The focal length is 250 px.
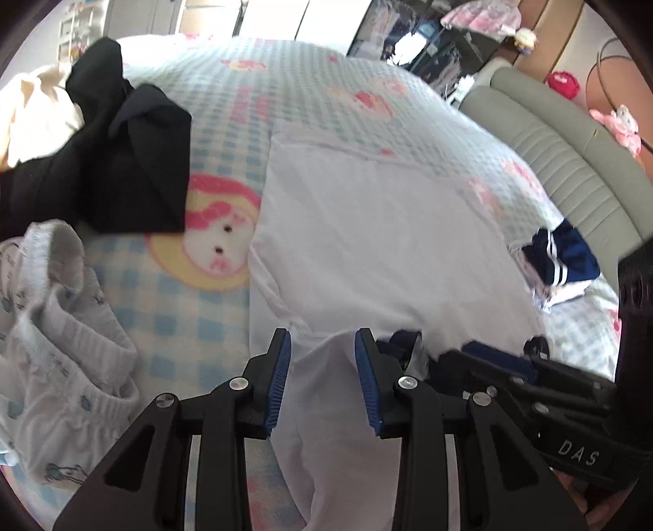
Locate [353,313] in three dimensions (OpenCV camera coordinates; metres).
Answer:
(0.024, 0.031, 0.180)

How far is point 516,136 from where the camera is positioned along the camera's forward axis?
726mm

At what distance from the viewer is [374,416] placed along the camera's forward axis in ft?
0.23

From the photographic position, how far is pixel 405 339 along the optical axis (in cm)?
14.3

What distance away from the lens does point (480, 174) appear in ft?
1.66

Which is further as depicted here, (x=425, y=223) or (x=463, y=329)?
(x=425, y=223)

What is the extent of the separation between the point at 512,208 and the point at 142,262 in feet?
2.23

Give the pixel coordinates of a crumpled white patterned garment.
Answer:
[61,347]

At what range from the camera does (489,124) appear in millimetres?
857

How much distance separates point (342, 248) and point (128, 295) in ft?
0.57

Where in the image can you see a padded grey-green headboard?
(571, 163)

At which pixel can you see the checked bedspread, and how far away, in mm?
(183, 306), 144 mm

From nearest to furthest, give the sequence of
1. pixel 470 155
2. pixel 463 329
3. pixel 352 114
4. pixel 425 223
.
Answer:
1. pixel 463 329
2. pixel 425 223
3. pixel 352 114
4. pixel 470 155

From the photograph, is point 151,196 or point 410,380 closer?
point 410,380

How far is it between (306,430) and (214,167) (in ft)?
0.82

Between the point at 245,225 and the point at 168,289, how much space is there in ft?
0.27

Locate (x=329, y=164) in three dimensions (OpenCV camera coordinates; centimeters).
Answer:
(1.3, -13.5, 30.0)

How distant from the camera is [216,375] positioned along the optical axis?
0.13 m

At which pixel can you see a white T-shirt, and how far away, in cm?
[388, 228], 25.9 cm

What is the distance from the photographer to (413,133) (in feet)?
1.73

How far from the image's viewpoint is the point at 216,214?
19.7cm

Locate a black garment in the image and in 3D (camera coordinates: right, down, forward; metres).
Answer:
(122, 163), at (-0.164, -0.089, 0.146)
